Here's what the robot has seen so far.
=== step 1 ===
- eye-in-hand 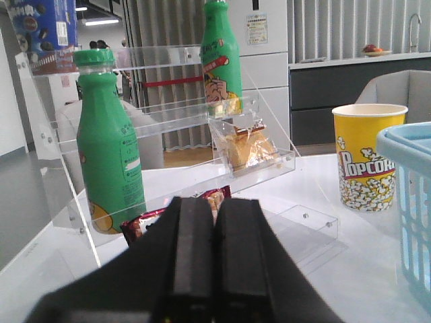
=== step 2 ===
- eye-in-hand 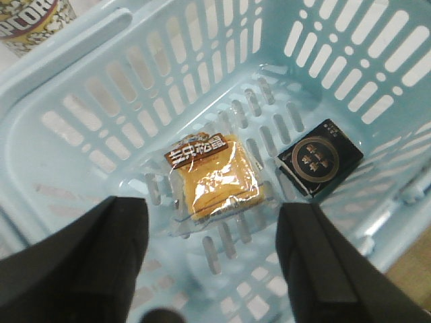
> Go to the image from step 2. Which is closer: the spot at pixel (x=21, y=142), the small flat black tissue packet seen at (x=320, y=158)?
The spot at pixel (x=21, y=142)
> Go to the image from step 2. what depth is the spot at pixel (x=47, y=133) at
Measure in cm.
About 24.0 centimetres
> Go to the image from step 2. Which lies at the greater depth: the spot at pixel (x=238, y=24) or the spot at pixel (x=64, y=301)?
The spot at pixel (x=238, y=24)
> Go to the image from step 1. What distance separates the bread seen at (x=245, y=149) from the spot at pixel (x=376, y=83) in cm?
About 137.9 centimetres
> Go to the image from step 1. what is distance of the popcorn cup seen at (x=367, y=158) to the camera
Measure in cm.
About 56.0 centimetres
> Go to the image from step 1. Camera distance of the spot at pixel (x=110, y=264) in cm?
About 7.5 centimetres
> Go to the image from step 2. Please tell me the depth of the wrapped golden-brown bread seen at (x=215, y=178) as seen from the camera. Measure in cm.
About 31.4 centimetres
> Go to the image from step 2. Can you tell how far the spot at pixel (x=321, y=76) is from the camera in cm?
About 36.3 centimetres
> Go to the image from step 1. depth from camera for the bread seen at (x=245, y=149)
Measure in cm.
About 50.3 centimetres
